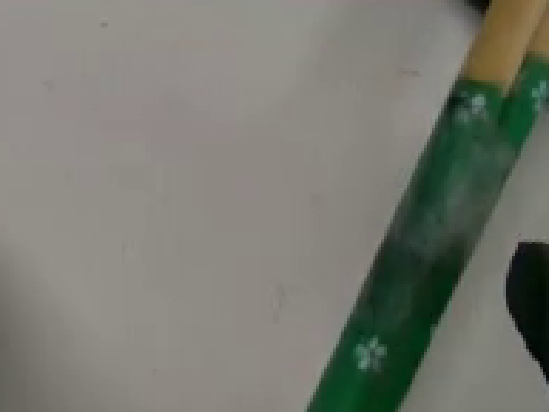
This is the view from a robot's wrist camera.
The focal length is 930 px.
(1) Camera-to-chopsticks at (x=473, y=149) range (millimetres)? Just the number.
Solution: 145
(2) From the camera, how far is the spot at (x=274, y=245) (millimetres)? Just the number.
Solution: 175
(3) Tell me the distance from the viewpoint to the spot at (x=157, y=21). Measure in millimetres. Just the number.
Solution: 175
